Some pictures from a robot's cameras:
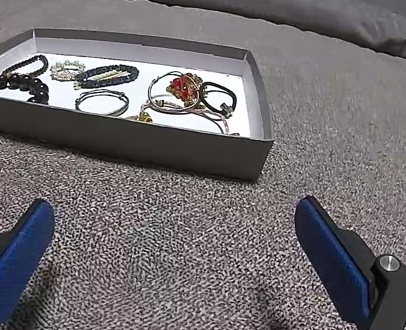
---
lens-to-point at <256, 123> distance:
250mm.
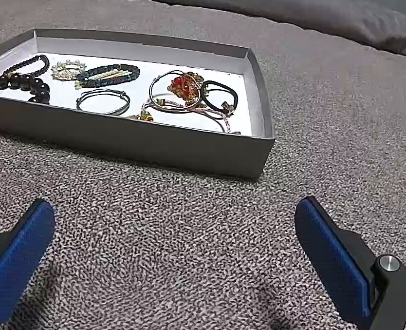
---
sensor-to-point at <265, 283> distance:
144mm.
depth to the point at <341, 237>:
89mm.
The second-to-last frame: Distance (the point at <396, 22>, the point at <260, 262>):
907mm.
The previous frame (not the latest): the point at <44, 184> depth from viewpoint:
174mm.
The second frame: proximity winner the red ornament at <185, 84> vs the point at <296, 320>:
The point at <296, 320>.
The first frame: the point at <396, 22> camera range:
696mm.
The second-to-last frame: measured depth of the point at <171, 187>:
195mm.
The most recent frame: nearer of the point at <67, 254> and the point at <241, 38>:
The point at <67, 254>.
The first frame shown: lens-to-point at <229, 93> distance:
312mm.
